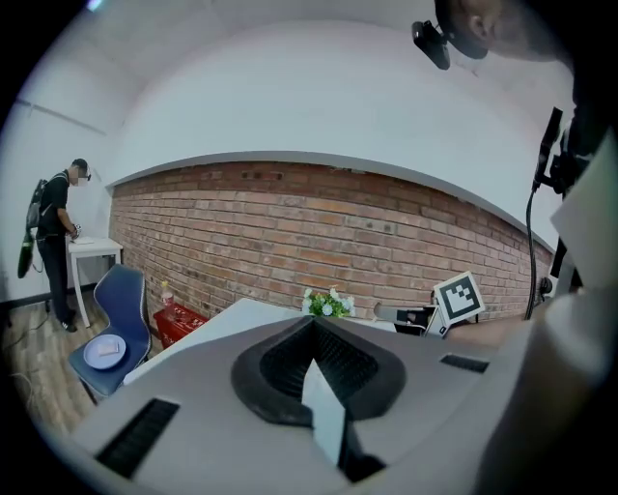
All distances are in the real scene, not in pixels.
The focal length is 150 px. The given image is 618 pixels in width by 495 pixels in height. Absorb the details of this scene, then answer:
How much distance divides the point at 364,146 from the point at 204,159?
29.94 inches

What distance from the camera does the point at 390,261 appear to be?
0.610 m

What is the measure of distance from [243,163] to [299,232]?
0.479 meters

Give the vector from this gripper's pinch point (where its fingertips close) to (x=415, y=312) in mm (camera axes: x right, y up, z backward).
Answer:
(175, -60, -92)

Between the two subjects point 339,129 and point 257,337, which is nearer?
point 257,337

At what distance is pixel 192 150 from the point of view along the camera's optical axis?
0.557 metres

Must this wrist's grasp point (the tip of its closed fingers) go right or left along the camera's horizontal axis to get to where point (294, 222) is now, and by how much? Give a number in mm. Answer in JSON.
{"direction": "left", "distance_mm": 67}

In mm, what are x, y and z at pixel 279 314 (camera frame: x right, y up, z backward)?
(-127, -306, -610)

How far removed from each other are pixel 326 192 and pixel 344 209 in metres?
0.108

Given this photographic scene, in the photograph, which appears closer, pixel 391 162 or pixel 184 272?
pixel 391 162

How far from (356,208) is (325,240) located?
7.84 inches

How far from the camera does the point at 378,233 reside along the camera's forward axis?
2.009 ft

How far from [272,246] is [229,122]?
0.653 meters

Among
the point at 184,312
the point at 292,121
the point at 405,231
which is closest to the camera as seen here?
the point at 292,121

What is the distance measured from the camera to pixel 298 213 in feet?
2.138

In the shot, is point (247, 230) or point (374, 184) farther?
point (247, 230)

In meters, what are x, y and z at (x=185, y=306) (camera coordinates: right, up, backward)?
(-0.815, -0.406, -0.762)

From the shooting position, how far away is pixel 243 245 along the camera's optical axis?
691mm

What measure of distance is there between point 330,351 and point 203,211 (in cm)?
92.1

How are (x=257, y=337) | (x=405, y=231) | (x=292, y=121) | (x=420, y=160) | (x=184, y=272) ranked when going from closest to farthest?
(x=257, y=337) → (x=420, y=160) → (x=292, y=121) → (x=405, y=231) → (x=184, y=272)

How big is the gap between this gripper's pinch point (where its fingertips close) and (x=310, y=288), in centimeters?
56.6

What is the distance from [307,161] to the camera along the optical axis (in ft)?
1.892

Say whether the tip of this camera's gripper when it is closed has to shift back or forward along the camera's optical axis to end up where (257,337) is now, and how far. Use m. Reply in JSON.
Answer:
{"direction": "back", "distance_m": 0.037}

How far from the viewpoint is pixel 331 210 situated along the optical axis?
63.3 centimetres

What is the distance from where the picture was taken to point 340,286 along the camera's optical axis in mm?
642

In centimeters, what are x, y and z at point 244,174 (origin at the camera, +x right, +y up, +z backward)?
(-32.7, 37.2, -67.5)

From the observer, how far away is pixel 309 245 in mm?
651
